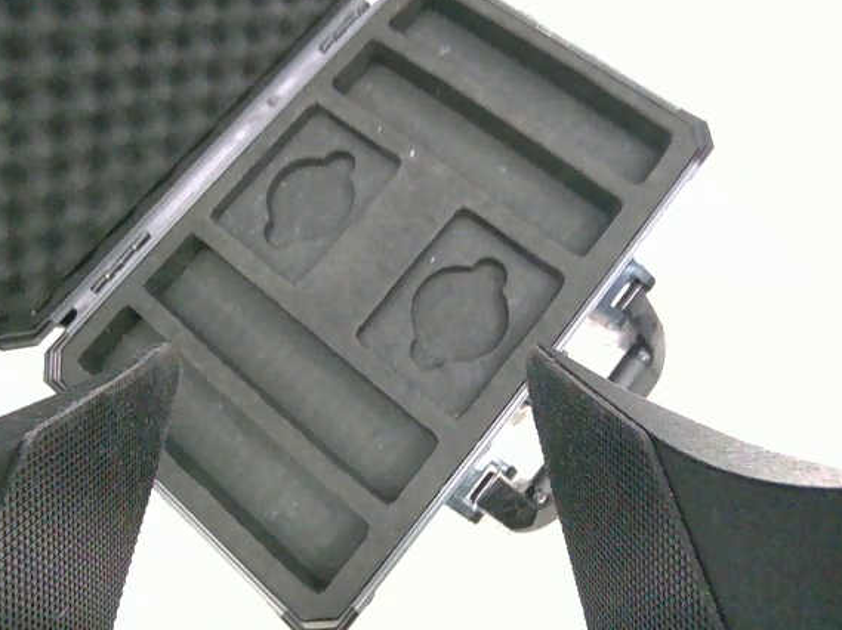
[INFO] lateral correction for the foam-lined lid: left
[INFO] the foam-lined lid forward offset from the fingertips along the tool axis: 194 millimeters
